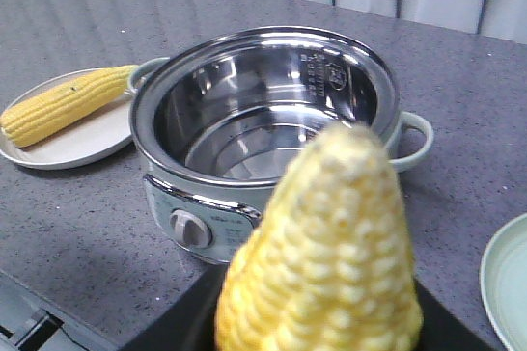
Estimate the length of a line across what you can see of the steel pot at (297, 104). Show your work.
True size ≈ 24.0 cm
Endpoints: (145, 183), (381, 62)
Apparent size = √((381 − 145)² + (183 − 62)²) = 265 px
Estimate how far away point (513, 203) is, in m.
0.488
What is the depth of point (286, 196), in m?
0.084
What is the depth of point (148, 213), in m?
0.520
